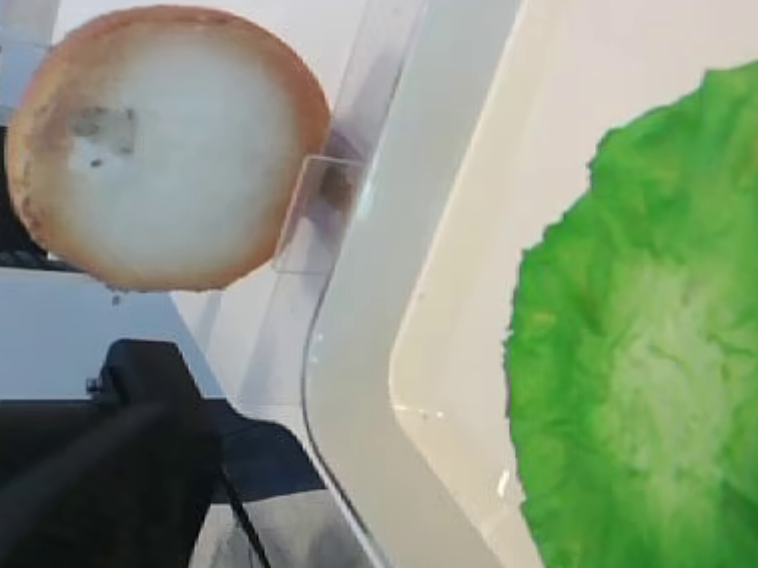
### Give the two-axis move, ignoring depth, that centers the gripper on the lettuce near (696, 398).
Right: 0.024 m, then up: 0.005 m

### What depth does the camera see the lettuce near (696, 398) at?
About 0.129 m

